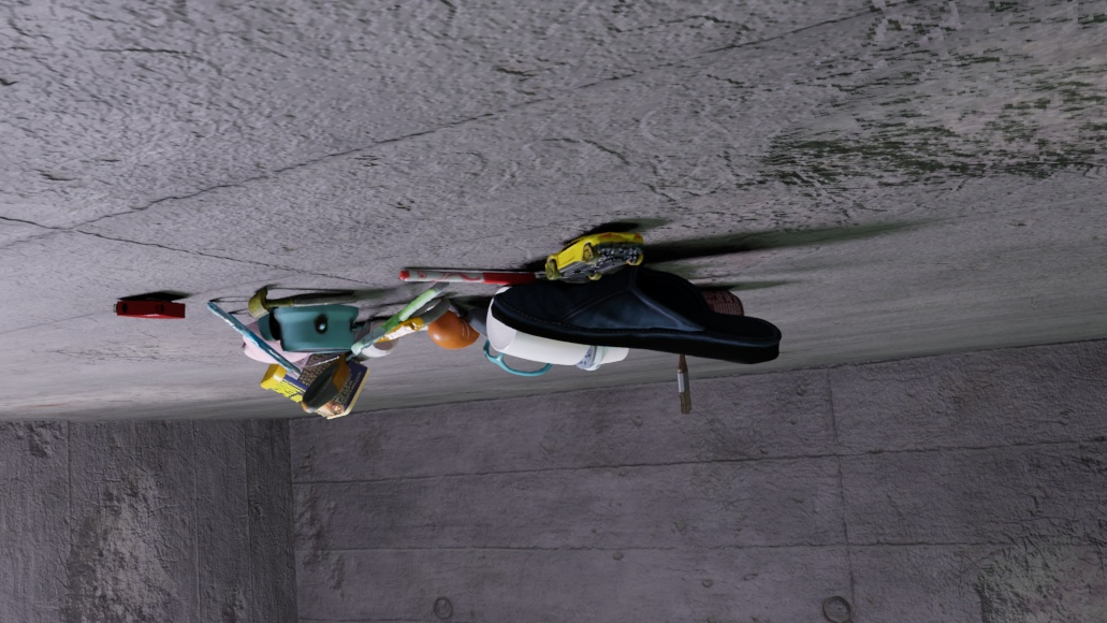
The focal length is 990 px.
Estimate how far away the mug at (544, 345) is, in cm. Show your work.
Edge pixels: (485, 320), (581, 359)
True span across the view ~ 10.8 cm
Span in pixels = sqrt((581 - 485)**2 + (359 - 320)**2) = 104 px
Depth = focal length * true span / span in pixels = 990 * 10.8 / 104 = 102.8 cm
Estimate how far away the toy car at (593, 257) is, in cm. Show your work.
Edge pixels: (545, 265), (643, 248)
True span across the view ~ 8.1 cm
Span in pixels = sqrt((643 - 545)**2 + (265 - 248)**2) = 99 px
Depth = focal length * true span / span in pixels = 990 * 8.1 / 99 = 81.0 cm
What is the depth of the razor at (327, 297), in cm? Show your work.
Edge pixels: (248, 309), (354, 292)
True span across the view ~ 10.6 cm
Span in pixels = sqrt((354 - 248)**2 + (309 - 292)**2) = 107 px
Depth = focal length * true span / span in pixels = 990 * 10.6 / 107 = 98.1 cm
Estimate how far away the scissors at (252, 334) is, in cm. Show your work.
Edge pixels: (207, 303), (298, 373)
True span across the view ~ 12.2 cm
Span in pixels = sqrt((298 - 207)**2 + (373 - 303)**2) = 115 px
Depth = focal length * true span / span in pixels = 990 * 12.2 / 115 = 105.0 cm
